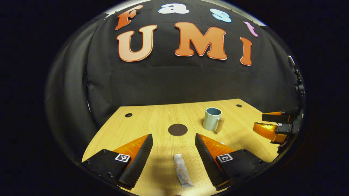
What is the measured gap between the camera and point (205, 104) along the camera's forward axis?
630mm

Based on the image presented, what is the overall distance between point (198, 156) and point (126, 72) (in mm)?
684

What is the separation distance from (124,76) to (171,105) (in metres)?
0.42

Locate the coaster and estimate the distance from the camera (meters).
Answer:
[178, 130], 0.384 meters

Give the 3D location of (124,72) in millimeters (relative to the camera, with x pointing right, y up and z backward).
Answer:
(-361, 221, -521)

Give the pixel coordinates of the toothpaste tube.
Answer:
(183, 171)

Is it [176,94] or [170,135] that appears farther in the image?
[176,94]

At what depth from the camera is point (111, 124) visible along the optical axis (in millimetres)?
384

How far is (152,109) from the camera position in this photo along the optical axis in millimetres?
576

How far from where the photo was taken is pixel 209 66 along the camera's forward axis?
1.798 ft

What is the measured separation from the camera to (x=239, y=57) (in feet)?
1.58

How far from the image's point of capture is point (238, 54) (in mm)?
469

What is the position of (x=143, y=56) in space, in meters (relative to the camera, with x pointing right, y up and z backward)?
(-0.205, 0.322, -0.484)

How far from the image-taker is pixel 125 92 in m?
0.57

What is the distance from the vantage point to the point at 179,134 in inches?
13.92

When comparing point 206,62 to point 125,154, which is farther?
point 206,62

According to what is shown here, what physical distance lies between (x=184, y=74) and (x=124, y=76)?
0.43 metres

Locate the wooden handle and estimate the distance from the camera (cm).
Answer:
(219, 124), 30.3 cm

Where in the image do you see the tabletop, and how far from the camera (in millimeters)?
[152, 123], 437 millimeters

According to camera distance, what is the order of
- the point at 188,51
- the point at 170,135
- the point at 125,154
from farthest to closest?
the point at 188,51 → the point at 170,135 → the point at 125,154

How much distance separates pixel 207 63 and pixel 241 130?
526 millimetres
